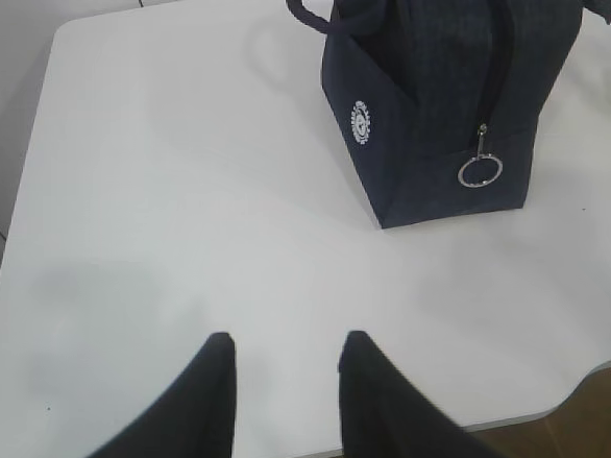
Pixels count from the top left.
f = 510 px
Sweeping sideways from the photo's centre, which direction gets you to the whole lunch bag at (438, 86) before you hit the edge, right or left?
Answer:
right
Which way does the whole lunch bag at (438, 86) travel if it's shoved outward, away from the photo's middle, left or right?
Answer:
right
